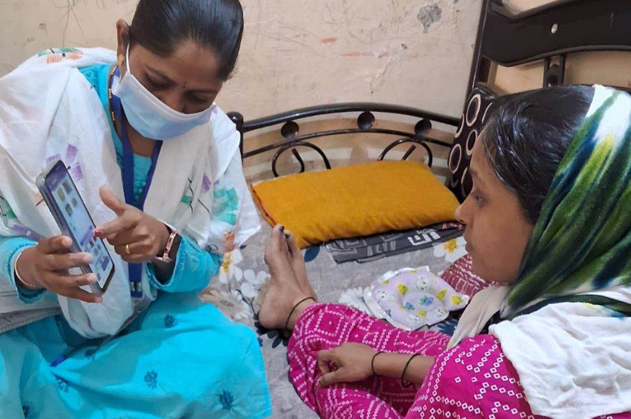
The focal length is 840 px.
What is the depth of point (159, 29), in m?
1.175
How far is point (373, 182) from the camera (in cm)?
192.7
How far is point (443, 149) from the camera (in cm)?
218.8
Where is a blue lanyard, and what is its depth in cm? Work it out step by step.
Position in the image: (130, 182)
Edges: (117, 69), (142, 296)
Apparent size = sqrt((142 - 117)^2 + (296 - 69)^2) = 228 px
Physical size ≈ 35.7 cm
Distance = focal length * physical size / apparent size = 840 * 35.7 / 228 = 131.5 cm
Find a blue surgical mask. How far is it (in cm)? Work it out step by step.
Position in the image: (153, 109)
Edges: (111, 84), (190, 130)
Apparent size = sqrt((190 - 111)^2 + (130 - 84)^2) = 91 px
Physical size ≈ 13.2 cm
Distance = focal length * physical size / apparent size = 840 * 13.2 / 91 = 121.8 cm
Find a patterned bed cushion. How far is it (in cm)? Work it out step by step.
Position in the image: (468, 139)
Edges: (454, 193), (482, 87)
Apparent size = sqrt((482 - 454)^2 + (193 - 87)^2) = 110 px
Physical size ≈ 26.1 cm
Distance = focal length * physical size / apparent size = 840 * 26.1 / 110 = 199.3 cm
